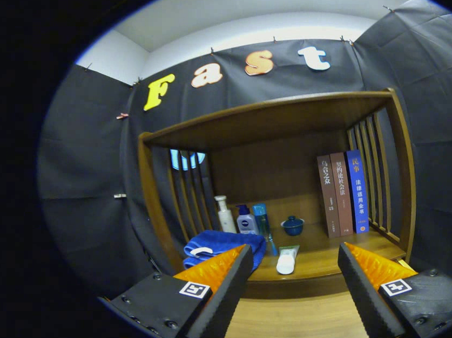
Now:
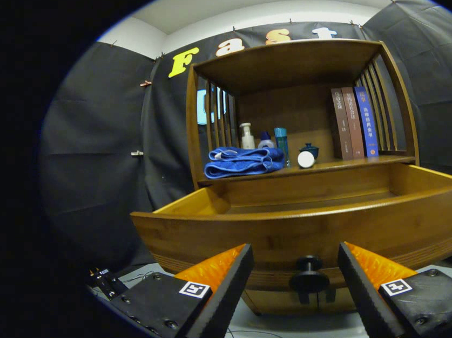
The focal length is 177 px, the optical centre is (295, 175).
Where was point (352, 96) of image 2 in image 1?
[343, 166]
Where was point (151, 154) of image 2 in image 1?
[134, 196]
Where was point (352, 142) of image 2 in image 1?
[341, 220]
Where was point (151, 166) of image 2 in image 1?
[135, 208]
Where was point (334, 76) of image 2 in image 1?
[321, 129]
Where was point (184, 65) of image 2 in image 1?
[160, 96]
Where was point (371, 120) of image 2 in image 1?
[363, 193]
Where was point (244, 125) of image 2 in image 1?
[219, 199]
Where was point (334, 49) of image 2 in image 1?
[326, 108]
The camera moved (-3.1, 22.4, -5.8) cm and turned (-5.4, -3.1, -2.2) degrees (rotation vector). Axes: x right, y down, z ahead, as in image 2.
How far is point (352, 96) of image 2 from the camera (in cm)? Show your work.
Same point in image 1: (343, 166)
Lens distortion: too large to triangulate
Depth ≈ 49.6 cm
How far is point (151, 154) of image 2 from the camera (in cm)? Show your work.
Same point in image 1: (134, 196)
Lens distortion: too large to triangulate
Depth ≈ 99.6 cm
